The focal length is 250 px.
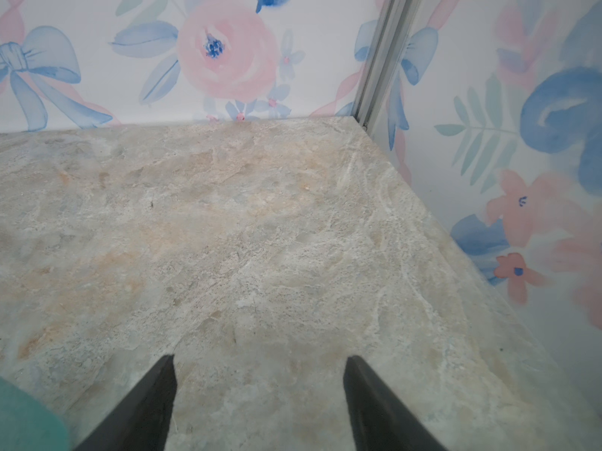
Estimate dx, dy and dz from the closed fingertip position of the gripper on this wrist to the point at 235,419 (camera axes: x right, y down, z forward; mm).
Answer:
(-26, 65, 64)

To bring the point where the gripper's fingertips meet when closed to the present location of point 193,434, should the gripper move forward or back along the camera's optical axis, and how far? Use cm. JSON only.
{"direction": "forward", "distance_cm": 5.4}

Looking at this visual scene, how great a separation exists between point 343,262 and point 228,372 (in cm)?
13.4

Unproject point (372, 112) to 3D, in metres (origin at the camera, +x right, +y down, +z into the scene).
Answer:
(0.118, -0.183, 0.465)

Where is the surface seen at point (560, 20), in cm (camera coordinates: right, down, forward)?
(20.8, -15.8, 24.7)

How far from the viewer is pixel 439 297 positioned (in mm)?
244

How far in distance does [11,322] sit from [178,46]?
0.349 m

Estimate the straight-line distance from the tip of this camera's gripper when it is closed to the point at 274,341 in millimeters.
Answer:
104

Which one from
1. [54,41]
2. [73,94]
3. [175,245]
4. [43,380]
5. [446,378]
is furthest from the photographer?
[73,94]

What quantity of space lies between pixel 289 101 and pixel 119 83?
26.1 cm

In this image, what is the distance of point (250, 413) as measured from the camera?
0.160m

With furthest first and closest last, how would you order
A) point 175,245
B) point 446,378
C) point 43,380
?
1. point 175,245
2. point 446,378
3. point 43,380

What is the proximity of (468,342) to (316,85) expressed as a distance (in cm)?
38.4

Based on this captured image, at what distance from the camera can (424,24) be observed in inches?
14.38

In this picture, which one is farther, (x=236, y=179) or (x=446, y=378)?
(x=236, y=179)

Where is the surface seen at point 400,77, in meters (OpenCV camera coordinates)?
(0.145, -0.210, 0.411)

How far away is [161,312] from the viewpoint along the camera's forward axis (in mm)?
187

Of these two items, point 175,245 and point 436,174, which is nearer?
point 175,245

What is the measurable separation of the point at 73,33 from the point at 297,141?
314mm

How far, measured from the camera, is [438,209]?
37.6cm

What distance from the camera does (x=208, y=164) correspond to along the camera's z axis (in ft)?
1.015

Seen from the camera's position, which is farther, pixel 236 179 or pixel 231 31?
pixel 231 31

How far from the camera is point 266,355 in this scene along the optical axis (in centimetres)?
18.4

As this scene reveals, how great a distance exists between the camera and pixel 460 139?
336mm

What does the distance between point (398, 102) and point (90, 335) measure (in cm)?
47.1

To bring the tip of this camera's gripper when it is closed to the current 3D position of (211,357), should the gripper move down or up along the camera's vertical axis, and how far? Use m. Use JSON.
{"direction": "down", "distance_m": 0.039}

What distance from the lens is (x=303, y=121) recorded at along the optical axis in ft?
1.343
